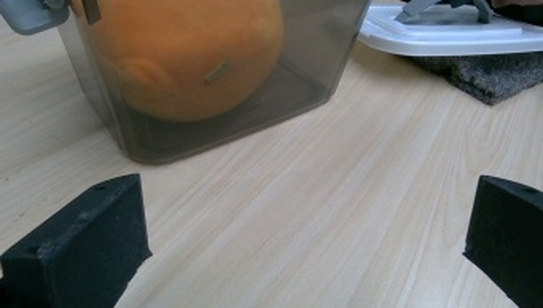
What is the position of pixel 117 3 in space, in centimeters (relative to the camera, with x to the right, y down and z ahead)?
(-6.9, -6.7, 15.5)

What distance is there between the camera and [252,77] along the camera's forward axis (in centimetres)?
23.5

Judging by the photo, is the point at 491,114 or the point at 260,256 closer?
the point at 260,256

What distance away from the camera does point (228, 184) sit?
23.5cm

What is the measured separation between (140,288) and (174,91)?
11.0 centimetres

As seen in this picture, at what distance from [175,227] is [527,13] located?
1.502 feet

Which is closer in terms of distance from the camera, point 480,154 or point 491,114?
point 480,154

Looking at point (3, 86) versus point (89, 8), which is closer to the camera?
point (89, 8)

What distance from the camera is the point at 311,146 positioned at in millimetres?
272

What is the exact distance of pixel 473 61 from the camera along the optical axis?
1.221 feet

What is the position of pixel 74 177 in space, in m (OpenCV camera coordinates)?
(-0.129, 0.016, 0.225)

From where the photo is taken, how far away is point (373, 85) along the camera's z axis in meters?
0.352

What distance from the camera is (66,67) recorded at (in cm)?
31.8

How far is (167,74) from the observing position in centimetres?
19.5

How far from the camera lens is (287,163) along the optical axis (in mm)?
256

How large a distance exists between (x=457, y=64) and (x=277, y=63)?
22.7cm

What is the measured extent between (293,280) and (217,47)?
13.9 centimetres

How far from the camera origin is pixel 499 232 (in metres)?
0.082

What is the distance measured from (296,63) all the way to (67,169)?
0.571 feet

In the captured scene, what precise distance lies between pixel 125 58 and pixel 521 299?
18.5cm

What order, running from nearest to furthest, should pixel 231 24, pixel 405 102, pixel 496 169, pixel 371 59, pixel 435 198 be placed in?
pixel 231 24 → pixel 435 198 → pixel 496 169 → pixel 405 102 → pixel 371 59

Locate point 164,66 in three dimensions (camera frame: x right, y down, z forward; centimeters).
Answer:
(-5.8, -4.8, 19.1)

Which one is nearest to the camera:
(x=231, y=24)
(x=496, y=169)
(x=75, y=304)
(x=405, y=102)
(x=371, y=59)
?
(x=75, y=304)
